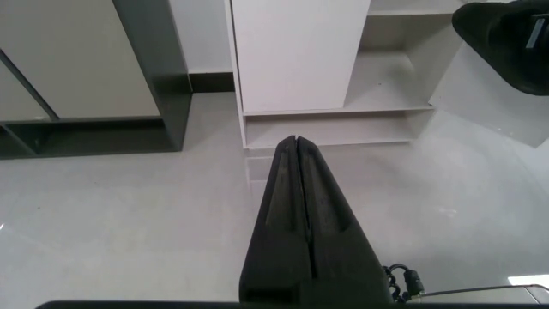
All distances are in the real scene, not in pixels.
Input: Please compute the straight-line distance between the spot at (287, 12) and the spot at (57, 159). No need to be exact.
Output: 28 in
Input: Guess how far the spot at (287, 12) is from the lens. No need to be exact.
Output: 19 in
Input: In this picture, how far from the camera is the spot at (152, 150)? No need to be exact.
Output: 29 in
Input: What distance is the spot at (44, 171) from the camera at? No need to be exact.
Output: 28 in
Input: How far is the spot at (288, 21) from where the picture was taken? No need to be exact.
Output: 20 in
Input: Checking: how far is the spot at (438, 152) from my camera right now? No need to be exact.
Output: 30 in
